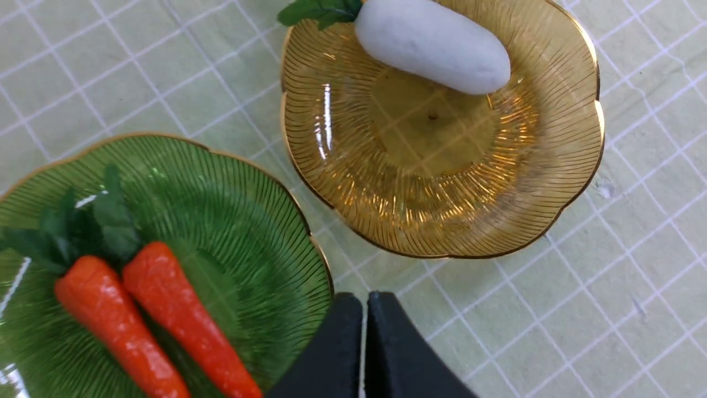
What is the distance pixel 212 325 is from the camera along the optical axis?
0.348m

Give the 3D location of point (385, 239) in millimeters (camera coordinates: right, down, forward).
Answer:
(21, 25, 361)

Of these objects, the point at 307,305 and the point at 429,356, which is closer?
the point at 429,356

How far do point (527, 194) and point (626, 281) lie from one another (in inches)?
4.40

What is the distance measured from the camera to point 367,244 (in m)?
0.389

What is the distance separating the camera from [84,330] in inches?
14.30

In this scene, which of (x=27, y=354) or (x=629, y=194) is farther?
(x=629, y=194)

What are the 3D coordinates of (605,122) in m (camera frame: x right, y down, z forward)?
(0.212, -0.070, 0.426)

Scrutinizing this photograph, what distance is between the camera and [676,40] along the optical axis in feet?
1.464

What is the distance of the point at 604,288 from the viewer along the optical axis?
0.403 m

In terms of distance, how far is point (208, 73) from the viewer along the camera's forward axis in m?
0.404

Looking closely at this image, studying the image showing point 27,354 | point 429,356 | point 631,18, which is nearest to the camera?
point 429,356

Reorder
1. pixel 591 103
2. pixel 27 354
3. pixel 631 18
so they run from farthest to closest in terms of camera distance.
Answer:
pixel 631 18 > pixel 591 103 > pixel 27 354

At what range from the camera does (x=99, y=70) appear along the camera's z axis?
1.301 feet

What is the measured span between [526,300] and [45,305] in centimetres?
35.8

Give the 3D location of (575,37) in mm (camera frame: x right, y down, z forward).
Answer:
(172, -132, 394)

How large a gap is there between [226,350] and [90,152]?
16.5cm

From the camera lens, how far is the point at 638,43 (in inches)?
17.41

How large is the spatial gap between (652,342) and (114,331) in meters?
0.401

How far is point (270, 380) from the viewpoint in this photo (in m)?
0.362

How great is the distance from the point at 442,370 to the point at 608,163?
397 mm

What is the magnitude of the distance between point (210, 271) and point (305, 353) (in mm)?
307

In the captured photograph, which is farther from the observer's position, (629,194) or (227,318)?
(629,194)
